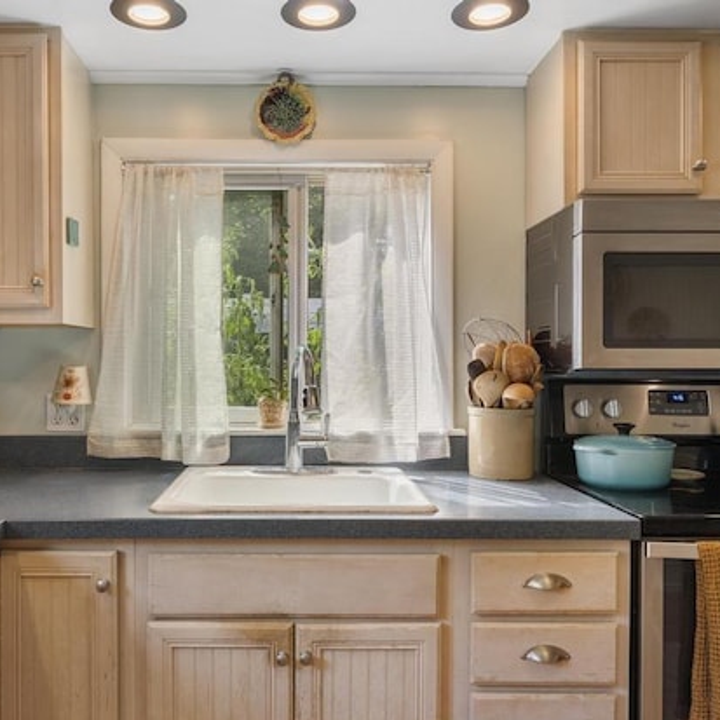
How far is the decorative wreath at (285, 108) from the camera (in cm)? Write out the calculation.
Opposite edges: (285, 72), (285, 144)
Physical size: about 21.9 cm
Size in pixels = 144 - 72 = 72 px
Focal length: about 690 px
Distance = focal length * physical size / size in pixels = 690 * 21.9 / 72 = 209.9 cm
